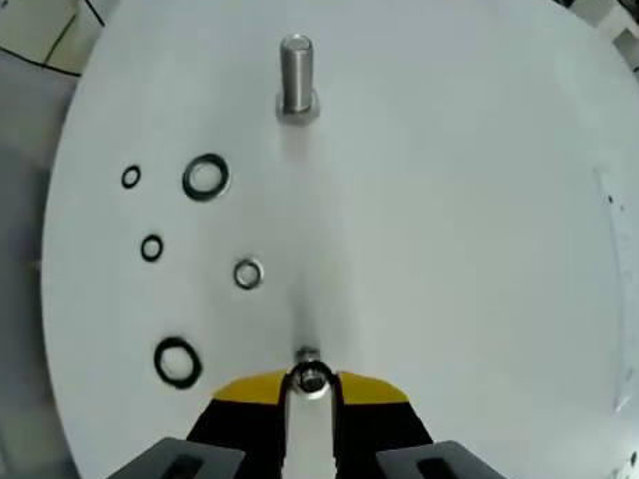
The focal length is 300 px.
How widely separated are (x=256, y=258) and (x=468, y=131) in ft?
0.634

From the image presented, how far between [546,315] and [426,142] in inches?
6.72

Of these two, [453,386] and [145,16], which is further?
[145,16]

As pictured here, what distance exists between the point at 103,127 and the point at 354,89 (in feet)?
0.703

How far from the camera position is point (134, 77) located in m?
0.205

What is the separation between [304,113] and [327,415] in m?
0.198

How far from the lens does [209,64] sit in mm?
209

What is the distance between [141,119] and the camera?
0.195 metres

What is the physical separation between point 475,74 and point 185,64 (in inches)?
10.68

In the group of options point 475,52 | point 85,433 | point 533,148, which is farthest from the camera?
point 475,52

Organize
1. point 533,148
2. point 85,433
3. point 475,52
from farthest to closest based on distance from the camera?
point 475,52 > point 533,148 > point 85,433

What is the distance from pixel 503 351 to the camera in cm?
17.6

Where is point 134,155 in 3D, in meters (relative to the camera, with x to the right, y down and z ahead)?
(-0.140, -0.066, 0.188)

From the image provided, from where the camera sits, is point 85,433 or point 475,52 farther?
point 475,52

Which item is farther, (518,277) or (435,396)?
(518,277)

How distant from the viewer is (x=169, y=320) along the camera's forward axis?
6.52 inches

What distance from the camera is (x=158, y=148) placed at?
0.623ft

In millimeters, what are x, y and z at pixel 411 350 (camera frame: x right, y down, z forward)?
(59, 69, 172)

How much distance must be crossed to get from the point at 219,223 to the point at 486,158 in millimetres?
209

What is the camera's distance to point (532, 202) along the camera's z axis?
20.2cm

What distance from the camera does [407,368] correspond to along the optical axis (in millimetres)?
170

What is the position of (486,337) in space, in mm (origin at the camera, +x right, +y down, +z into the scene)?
(119, 68, 177)

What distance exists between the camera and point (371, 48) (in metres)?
0.223
